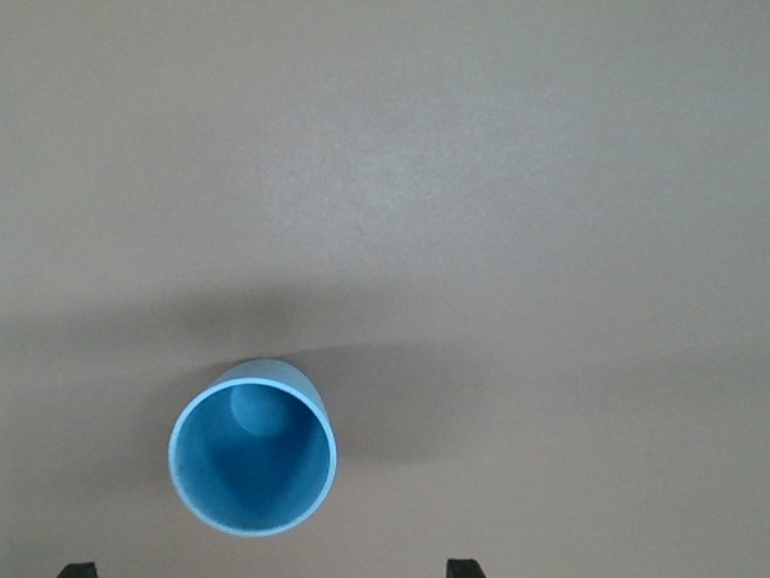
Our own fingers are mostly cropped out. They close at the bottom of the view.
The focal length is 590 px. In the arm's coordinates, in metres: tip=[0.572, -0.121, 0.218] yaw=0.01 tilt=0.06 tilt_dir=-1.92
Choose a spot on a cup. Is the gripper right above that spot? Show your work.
Cup: at (252, 442)
Spot straight below the gripper: (299, 390)
Gap right in the image ≈ -0.029 m
Gap up in the image ≈ -0.032 m
Image right, in the arm's axes = (cos(yaw), sin(yaw)) = (cos(0.01), sin(0.01)) = (1.000, 0.010)
Image up, in the arm's axes = (-sin(yaw), cos(yaw)) = (-0.010, 1.000)
Move = gap right · image right + gap up · image up = -0.029 · (1.000, 0.010) + (-0.032) · (-0.010, 1.000) = (-0.029, -0.032) m
Target = tip + move = (0.572, -0.121) + (-0.029, -0.032) = (0.543, -0.153) m
Distance to move = √((-0.029)² + (-0.032)²) = 0.043 m
Lined up (within 0.02 m)? 0.043 ≥ 0.02, so no
